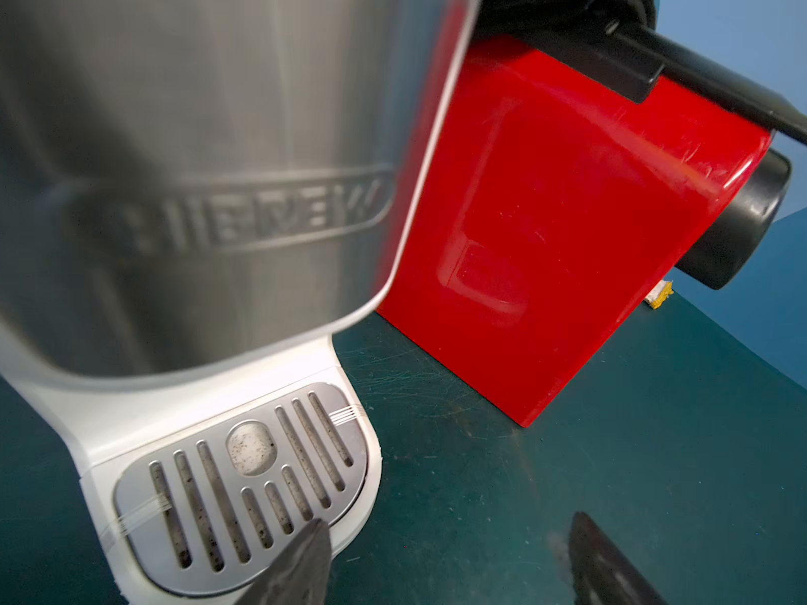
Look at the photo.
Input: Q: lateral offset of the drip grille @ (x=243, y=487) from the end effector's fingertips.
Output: 0.090 meters to the left
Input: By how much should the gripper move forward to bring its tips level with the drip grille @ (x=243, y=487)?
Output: approx. 0.036 meters
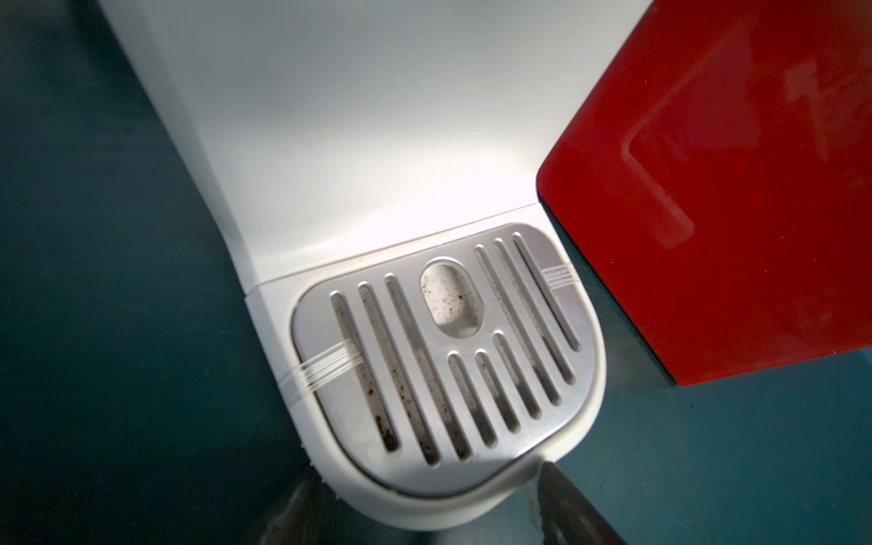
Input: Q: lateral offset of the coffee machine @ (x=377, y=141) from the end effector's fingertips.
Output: 0.014 meters to the left
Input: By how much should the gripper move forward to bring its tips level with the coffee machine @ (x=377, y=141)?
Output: approx. 0.023 meters
